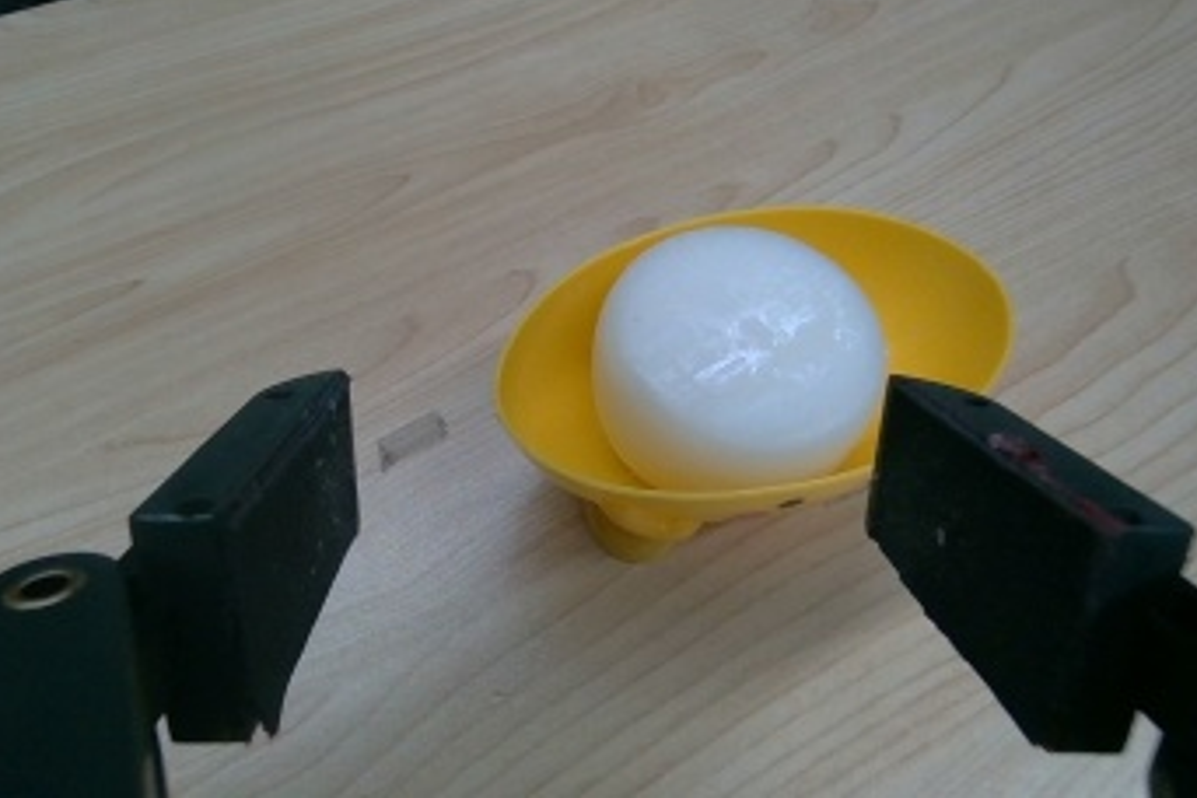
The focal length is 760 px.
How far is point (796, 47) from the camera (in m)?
0.32
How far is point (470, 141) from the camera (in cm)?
29.0
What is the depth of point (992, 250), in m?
0.27
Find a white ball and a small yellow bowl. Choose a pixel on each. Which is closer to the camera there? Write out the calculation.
White ball: pixel (736, 369), depth ≈ 16.2 cm
Small yellow bowl: pixel (932, 288), depth ≈ 19.5 cm
Comparison: 16.2 < 19.5
Closer to the camera: white ball
